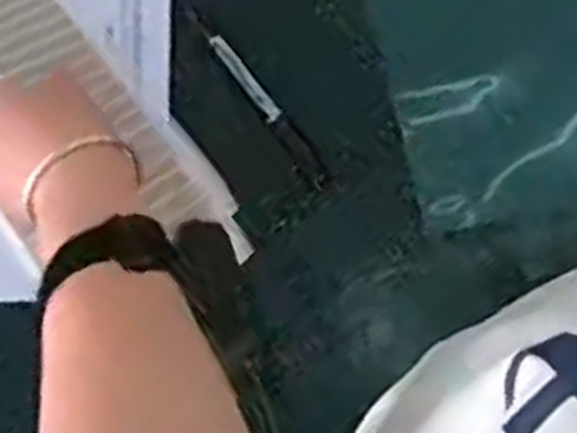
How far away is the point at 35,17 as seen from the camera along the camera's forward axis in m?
0.641

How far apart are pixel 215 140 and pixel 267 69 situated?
5.8cm

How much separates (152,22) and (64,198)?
0.162 metres

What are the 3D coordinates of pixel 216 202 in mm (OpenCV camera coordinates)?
(-42, -8, 628)

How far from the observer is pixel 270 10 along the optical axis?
0.664 meters

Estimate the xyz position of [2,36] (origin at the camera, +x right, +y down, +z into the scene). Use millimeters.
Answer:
(-171, -107, 627)

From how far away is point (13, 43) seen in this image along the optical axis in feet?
2.055

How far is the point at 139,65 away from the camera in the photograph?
642 millimetres

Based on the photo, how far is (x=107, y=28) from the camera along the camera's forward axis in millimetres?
646

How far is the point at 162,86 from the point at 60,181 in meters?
0.127

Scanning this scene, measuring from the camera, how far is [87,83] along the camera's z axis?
63.2cm

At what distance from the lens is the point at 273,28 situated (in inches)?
26.16

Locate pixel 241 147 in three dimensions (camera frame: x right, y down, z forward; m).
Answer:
(-0.029, -0.042, 0.645)

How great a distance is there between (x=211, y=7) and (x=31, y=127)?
15.8 cm

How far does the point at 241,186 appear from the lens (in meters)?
0.639

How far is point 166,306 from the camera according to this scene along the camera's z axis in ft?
1.562
